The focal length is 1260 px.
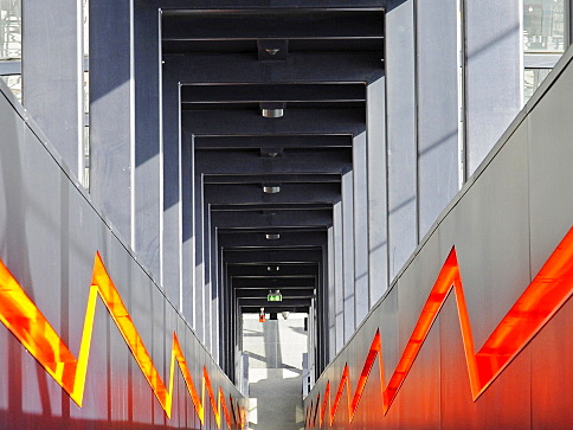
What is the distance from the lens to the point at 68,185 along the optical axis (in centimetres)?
353

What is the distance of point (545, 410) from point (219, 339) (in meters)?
22.9

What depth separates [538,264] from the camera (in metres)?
2.87

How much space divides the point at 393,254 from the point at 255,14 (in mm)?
3003

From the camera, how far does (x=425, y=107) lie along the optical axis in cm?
840

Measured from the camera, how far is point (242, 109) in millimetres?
15345

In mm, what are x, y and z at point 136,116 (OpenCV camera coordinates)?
(-1247, -816, 10554)

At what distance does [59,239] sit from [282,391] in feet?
115

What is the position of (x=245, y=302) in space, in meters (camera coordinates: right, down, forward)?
(-1.32, 2.83, 40.66)

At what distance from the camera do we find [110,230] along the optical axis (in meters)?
4.44

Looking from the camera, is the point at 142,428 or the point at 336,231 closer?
the point at 142,428

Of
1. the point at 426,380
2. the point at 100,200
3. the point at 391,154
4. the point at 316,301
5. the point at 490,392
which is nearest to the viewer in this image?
the point at 490,392

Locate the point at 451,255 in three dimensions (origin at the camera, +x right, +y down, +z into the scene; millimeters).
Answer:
(538, 131, 4117)

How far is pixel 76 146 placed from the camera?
6207 mm

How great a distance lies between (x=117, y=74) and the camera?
323 inches

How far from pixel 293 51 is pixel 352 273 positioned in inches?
158

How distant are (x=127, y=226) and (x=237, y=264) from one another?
21.6 m

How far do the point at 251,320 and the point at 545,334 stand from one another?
43.0m

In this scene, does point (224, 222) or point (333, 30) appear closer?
point (333, 30)

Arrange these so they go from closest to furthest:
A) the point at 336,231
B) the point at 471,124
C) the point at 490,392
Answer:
the point at 490,392, the point at 471,124, the point at 336,231

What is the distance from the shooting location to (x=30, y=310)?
2.96m

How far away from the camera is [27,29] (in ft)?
21.2
